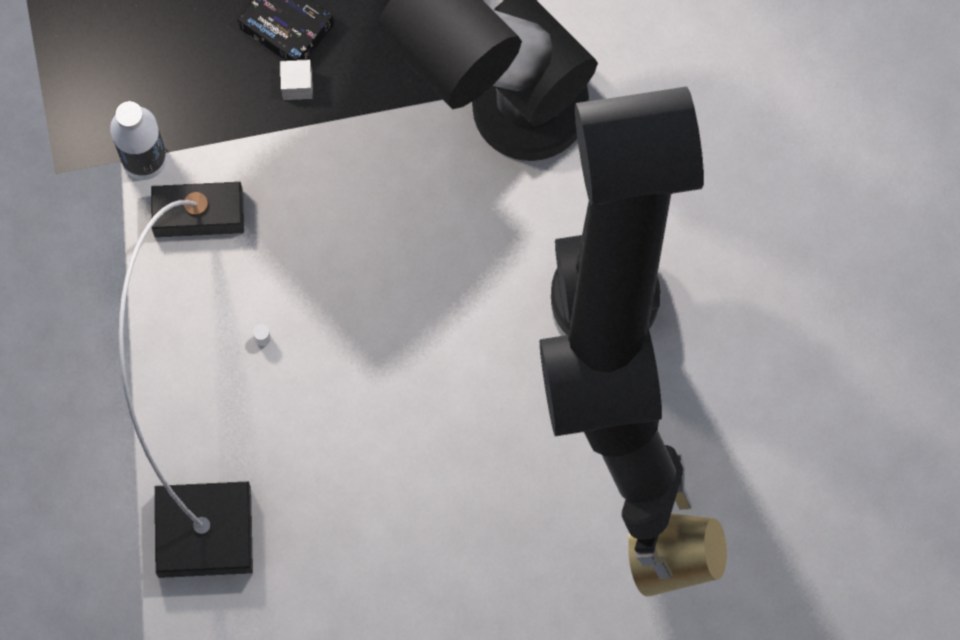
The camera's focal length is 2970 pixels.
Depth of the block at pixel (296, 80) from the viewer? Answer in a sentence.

The camera depth at the block at pixel (296, 80) is 3.53 metres.

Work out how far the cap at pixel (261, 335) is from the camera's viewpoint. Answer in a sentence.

The camera sees the cap at pixel (261, 335) at a depth of 3.45 metres.

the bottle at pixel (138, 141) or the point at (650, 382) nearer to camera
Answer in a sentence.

Looking at the bottle at pixel (138, 141) and the point at (650, 382), what sits nearer the lens is the point at (650, 382).

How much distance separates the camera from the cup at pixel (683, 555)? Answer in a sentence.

The cup at pixel (683, 555) has a depth from the camera of 3.01 metres.

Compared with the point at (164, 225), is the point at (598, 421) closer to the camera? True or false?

True.

